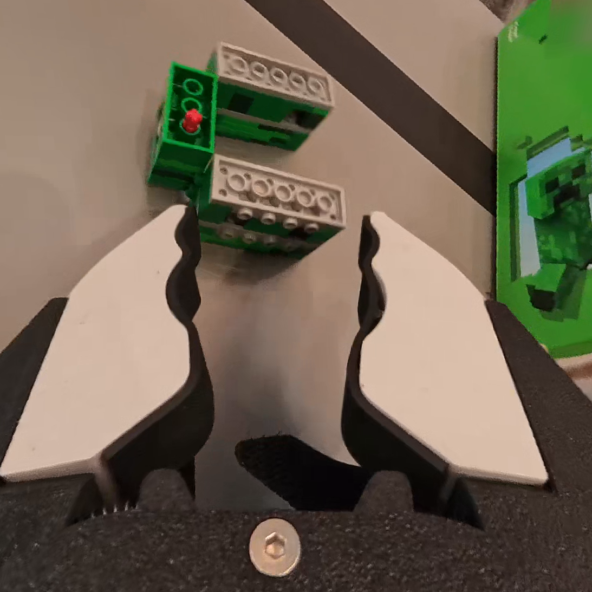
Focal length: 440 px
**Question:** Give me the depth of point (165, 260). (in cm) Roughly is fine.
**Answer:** About 10 cm.

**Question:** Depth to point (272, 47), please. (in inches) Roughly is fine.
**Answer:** The camera is 8 in from point (272, 47).

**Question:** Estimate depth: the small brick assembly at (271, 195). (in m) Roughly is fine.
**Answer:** Estimated at 0.14 m.

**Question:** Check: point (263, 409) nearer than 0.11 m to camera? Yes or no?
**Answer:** no

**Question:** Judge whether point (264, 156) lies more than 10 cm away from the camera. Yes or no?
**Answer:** yes

